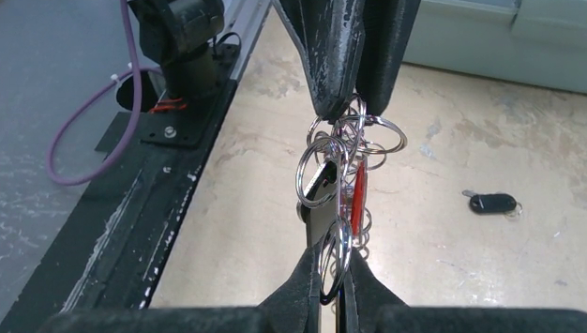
- Which is closer to where the photo was taken from, the spot at pixel (223, 189) or the spot at pixel (519, 297)?
- The spot at pixel (519, 297)
- Depth reading at the spot at pixel (100, 209)?
- 17 in
- The spot at pixel (263, 187) is less than 40 in from camera, true? (yes/no)
- Yes
